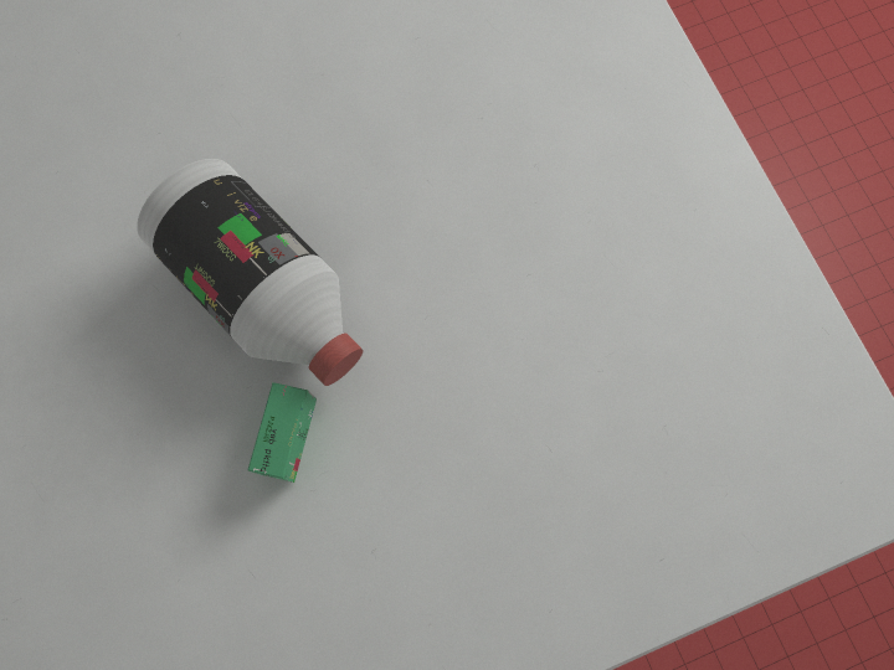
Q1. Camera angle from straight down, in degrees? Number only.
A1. 15

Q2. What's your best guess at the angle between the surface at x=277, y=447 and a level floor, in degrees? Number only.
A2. 0

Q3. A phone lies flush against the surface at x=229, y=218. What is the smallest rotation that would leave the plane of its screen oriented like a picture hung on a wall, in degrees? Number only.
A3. 74

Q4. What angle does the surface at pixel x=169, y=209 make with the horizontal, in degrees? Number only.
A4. 18

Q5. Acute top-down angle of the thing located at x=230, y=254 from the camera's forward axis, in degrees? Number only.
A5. 41

